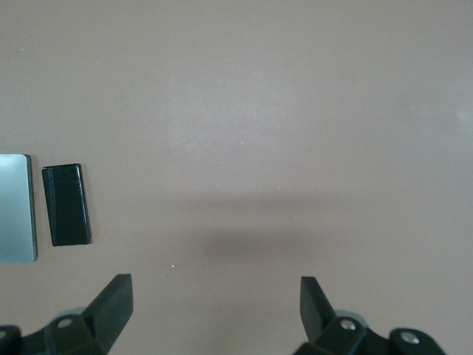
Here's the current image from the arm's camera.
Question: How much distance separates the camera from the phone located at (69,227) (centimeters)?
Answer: 55.2

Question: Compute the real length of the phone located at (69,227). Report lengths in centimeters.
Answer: 15.7

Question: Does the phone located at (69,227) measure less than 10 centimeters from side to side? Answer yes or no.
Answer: yes

